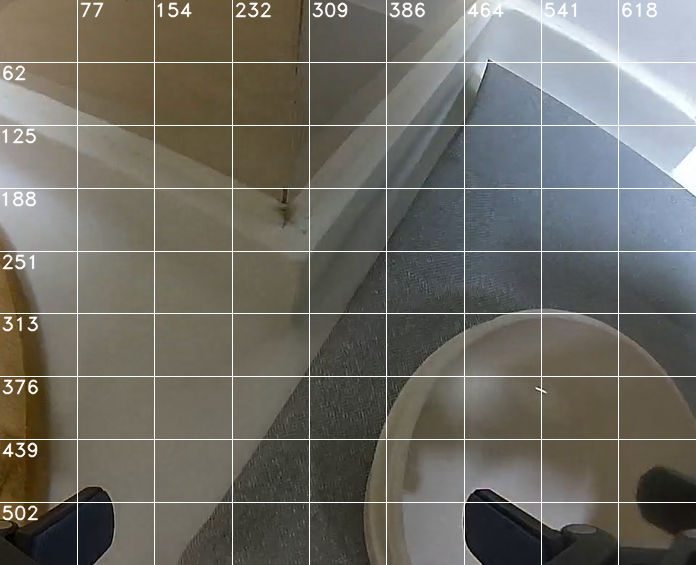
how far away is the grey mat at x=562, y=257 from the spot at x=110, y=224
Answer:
Best guess: 0.198 m.
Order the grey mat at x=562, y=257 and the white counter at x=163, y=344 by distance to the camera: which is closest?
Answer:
The white counter is closer.
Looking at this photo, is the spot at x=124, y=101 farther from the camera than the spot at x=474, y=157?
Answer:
no
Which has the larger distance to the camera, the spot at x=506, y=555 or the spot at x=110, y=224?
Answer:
The spot at x=110, y=224 is further away.
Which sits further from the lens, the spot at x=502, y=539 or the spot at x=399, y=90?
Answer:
Looks like the spot at x=399, y=90.
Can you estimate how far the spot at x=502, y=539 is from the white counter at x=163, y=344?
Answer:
Just about 0.141 m.
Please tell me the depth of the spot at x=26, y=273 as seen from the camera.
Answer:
Estimated at 0.203 m.
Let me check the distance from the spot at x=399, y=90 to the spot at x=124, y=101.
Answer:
Around 0.105 m.
